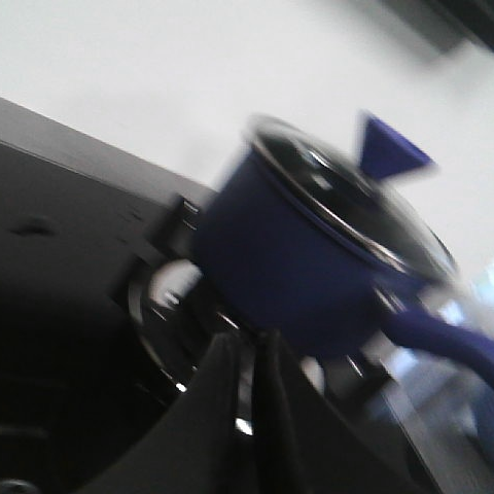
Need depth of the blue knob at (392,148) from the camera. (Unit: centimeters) about 30.8 cm
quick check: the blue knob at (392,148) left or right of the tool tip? right
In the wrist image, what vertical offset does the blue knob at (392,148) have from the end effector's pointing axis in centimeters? 0.8 cm up
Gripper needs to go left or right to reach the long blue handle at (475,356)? right
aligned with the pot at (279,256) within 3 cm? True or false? false
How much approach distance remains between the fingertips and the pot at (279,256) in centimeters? about 15.4 cm
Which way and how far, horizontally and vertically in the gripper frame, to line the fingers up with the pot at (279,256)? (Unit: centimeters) 1.9 cm right, 4.0 cm down
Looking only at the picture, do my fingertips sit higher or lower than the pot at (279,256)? lower
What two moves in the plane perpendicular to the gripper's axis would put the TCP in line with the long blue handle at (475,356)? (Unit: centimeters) 10.2 cm right, 6.1 cm down
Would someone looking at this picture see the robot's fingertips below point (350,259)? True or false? true
